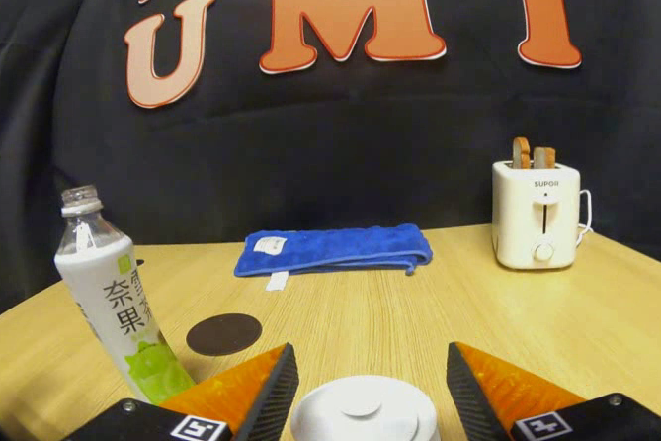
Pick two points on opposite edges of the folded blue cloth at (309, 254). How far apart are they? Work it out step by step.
Actual size ≈ 35.3 cm
Edge pixels: (239, 257), (430, 249)
Size in the image = √((430 − 239)² + (257 − 249)²) = 191 px
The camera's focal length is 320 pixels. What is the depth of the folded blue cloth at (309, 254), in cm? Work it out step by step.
Distance = focal length × actual size ÷ size in the image = 320 × 35.3 ÷ 191 = 59.1 cm
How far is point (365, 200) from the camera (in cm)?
66.9
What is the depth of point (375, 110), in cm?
60.1
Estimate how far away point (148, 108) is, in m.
0.57
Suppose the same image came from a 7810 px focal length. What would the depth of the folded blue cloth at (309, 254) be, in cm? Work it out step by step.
Distance = focal length × actual size ÷ size in the image = 7810 × 35.3 ÷ 191 = 1443.4 cm
